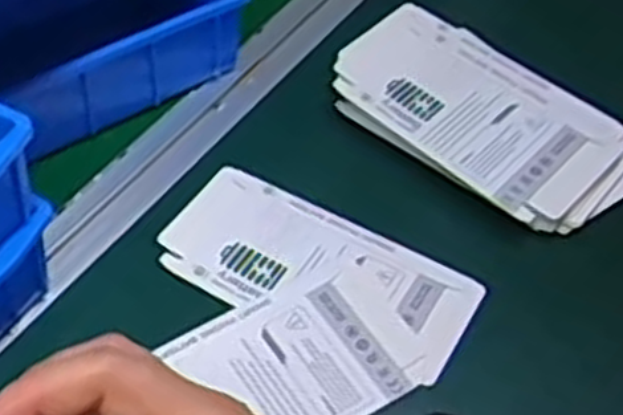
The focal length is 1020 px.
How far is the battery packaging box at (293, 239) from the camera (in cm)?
57.7
